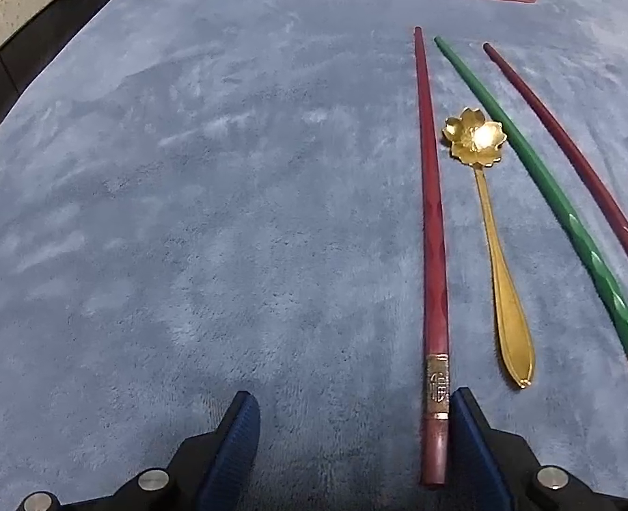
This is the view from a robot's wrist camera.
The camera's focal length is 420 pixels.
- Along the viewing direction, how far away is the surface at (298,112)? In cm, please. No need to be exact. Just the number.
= 19
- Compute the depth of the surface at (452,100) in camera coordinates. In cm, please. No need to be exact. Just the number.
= 19
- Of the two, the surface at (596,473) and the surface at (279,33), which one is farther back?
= surface at (279,33)
